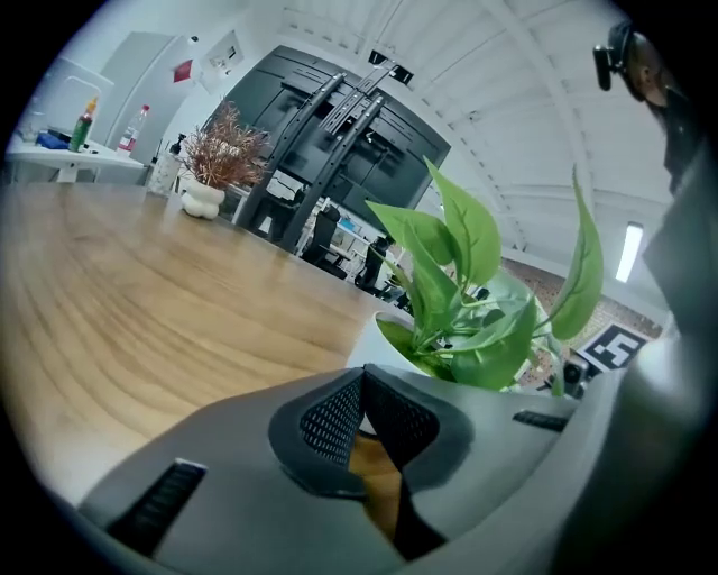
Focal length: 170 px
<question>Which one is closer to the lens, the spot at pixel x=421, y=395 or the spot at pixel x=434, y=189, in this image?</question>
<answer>the spot at pixel x=421, y=395</answer>
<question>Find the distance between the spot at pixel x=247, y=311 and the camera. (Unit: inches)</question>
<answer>6.9 inches</answer>
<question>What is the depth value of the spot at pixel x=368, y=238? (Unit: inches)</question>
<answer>151.8 inches</answer>
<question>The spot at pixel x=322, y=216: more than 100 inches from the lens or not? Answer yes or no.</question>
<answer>no</answer>
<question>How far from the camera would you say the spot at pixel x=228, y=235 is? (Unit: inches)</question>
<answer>13.4 inches</answer>
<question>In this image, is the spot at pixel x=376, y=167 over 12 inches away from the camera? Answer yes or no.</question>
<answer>yes</answer>
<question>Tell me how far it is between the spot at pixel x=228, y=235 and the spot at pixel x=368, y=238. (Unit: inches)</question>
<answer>145.1 inches</answer>
